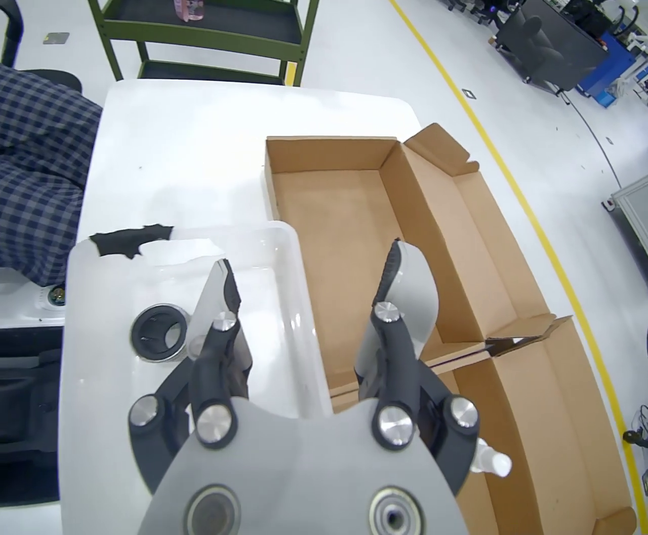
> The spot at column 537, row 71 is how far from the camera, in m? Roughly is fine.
It's roughly 2.11 metres from the lens.
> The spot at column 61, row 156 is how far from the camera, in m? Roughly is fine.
It's roughly 0.43 metres from the lens.
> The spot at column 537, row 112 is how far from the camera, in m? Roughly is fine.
It's roughly 2.01 metres from the lens.
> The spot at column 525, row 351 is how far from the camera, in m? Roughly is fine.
It's roughly 0.32 metres from the lens.
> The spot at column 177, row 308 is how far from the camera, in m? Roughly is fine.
It's roughly 0.22 metres from the lens.
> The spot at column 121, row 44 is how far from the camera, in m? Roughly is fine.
It's roughly 1.15 metres from the lens.
